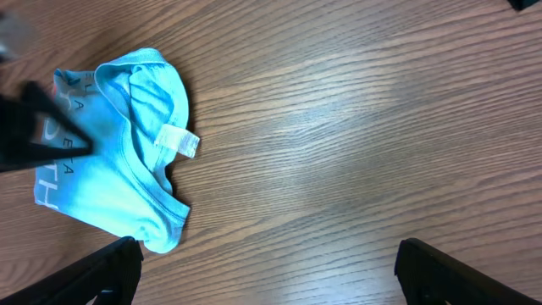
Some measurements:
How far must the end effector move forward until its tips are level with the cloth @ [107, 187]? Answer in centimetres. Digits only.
18.9
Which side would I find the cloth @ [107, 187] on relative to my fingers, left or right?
left
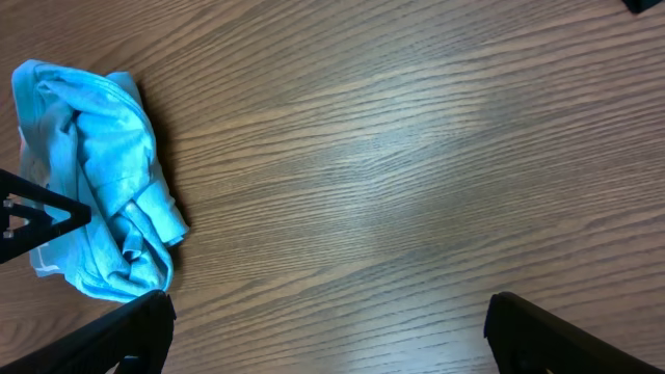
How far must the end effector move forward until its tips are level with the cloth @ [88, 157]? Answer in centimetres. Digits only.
21.9
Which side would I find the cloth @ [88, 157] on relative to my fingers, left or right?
left
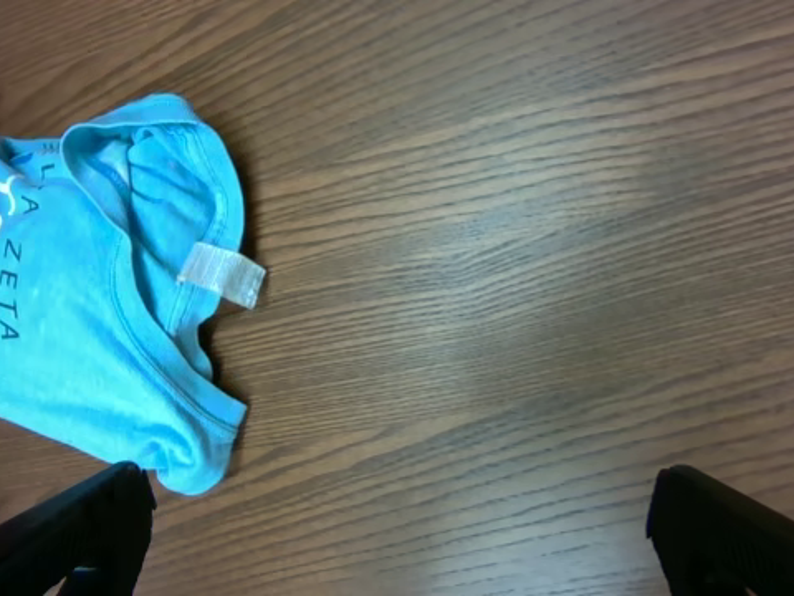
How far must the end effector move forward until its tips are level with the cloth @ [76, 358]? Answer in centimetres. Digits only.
18.8
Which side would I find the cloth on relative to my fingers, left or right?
left
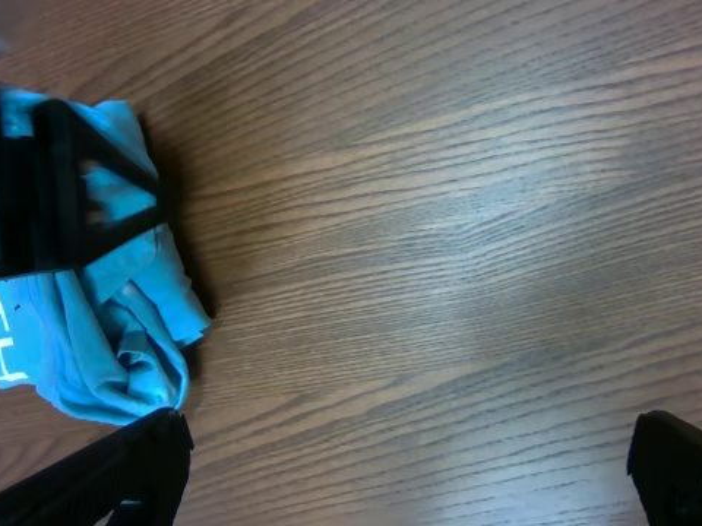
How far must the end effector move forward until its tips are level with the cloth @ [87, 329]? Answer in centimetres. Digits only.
18.4
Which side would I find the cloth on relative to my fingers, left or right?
left
